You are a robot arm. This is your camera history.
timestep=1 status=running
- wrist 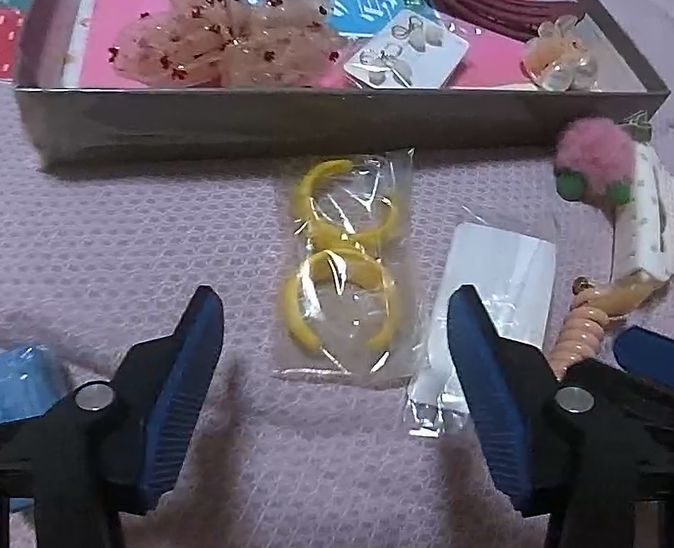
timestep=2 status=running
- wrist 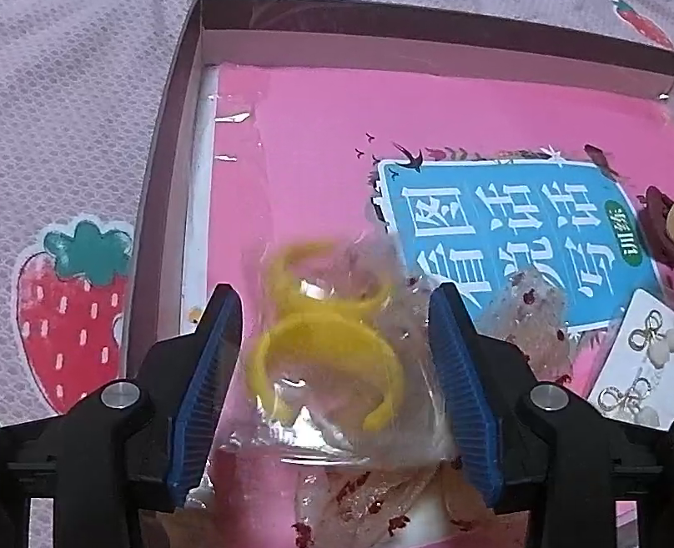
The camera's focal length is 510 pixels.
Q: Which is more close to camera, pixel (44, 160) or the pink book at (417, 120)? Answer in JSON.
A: {"result": "pixel (44, 160)"}
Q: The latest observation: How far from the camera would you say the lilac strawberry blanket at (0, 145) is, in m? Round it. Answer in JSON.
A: {"result_m": 0.17}
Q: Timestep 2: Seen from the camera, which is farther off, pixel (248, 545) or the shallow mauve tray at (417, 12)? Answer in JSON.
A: {"result": "shallow mauve tray at (417, 12)"}
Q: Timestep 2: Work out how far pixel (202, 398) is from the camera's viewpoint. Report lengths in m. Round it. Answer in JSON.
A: {"result_m": 0.08}
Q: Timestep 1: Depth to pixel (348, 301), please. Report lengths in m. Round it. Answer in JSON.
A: {"result_m": 0.17}
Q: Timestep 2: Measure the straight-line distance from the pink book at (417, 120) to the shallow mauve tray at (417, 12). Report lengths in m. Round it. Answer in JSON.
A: {"result_m": 0.05}
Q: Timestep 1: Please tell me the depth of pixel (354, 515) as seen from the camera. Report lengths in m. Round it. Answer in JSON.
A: {"result_m": 0.14}
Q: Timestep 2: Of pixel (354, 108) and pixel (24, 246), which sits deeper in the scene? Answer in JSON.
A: {"result": "pixel (354, 108)"}
